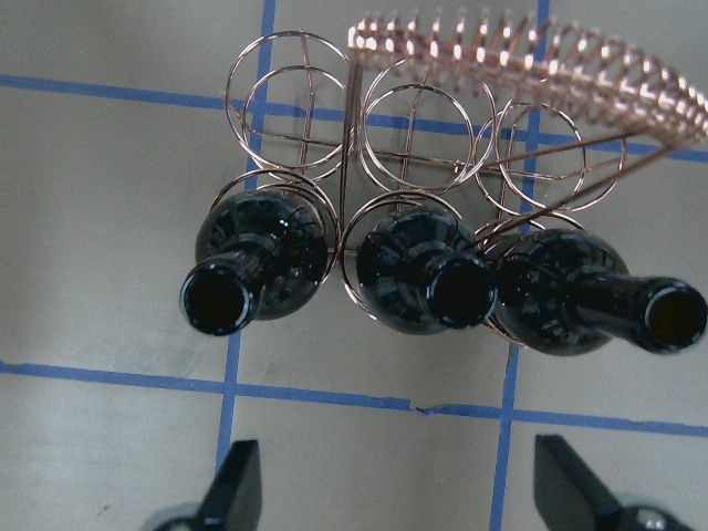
Q: what is distance of the spot at <653, 287> to the camera
A: 18.8 centimetres
Q: Where along the depth axis is the spot at <207, 260>, counting from the camera?
A: 18.3 centimetres
Q: Please compute the straight-line distance between the spot at <653, 287> and the spot at <216, 105>.
A: 36.3 centimetres
Q: Estimate the real-world distance between the spot at <30, 458> and the spot at <294, 498>.
A: 22.4 centimetres
Q: How far would I have to move to get from the spot at <95, 382> to the spot at <207, 260> in a straight line?
A: 31.3 centimetres
Q: Depth estimate for the spot at <95, 382>, please.
A: 42.7 centimetres
Q: the depth at the spot at <294, 498>?
A: 43.2 centimetres
